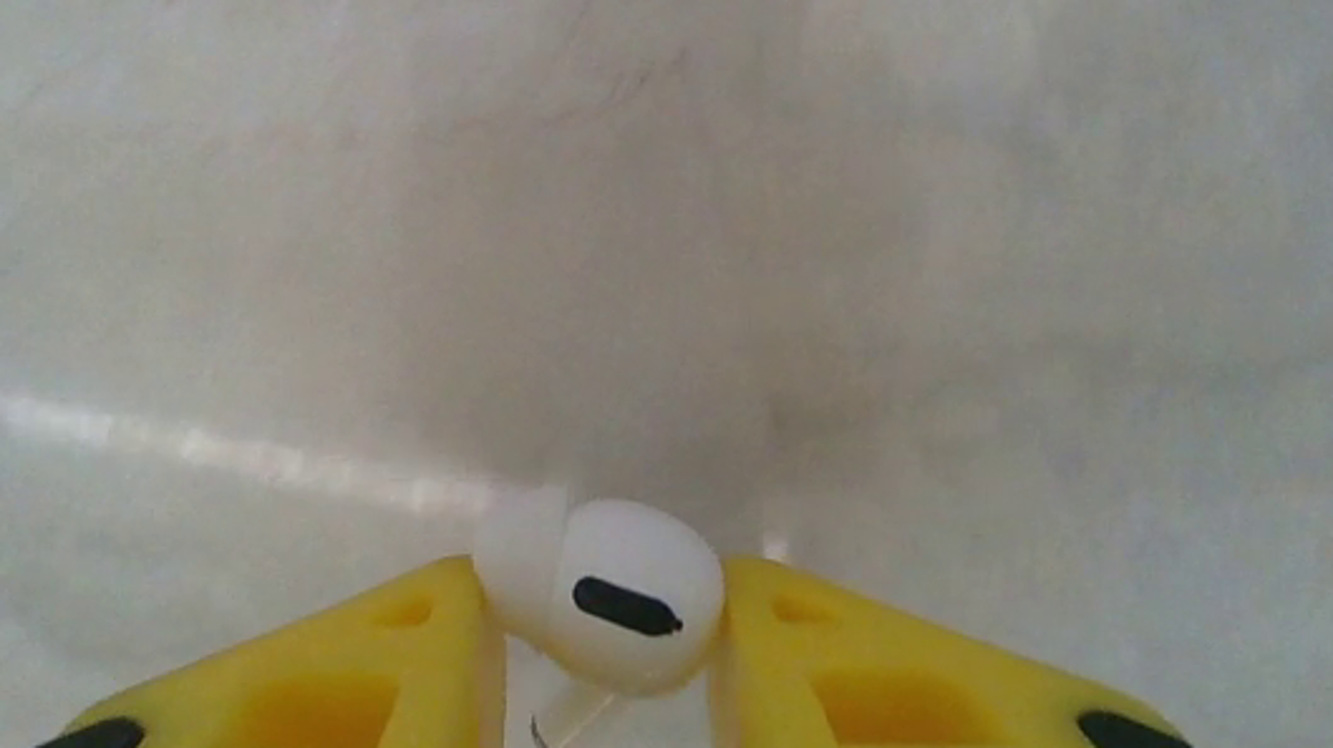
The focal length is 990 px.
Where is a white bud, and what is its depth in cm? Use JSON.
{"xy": [626, 595], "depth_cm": 8.0}
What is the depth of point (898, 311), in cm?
9.4
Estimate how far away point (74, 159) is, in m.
0.094
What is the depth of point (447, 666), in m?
0.070
